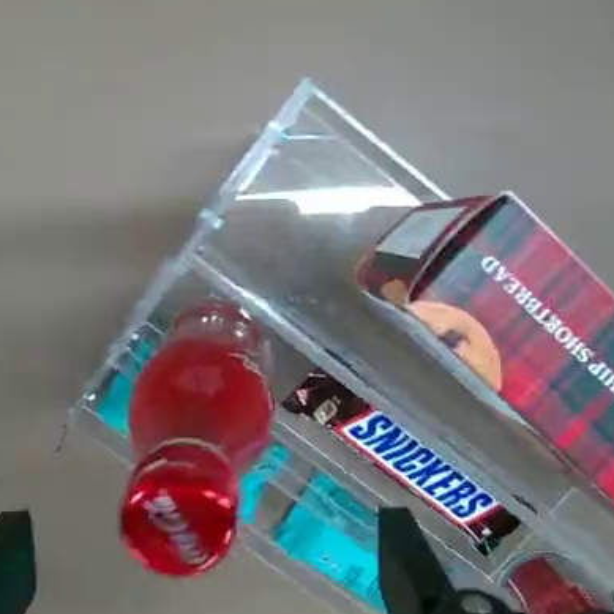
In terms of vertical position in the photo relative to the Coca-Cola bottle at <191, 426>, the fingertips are further down.
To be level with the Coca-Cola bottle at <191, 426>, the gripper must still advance 3 centimetres.
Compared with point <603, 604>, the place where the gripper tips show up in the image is higher.
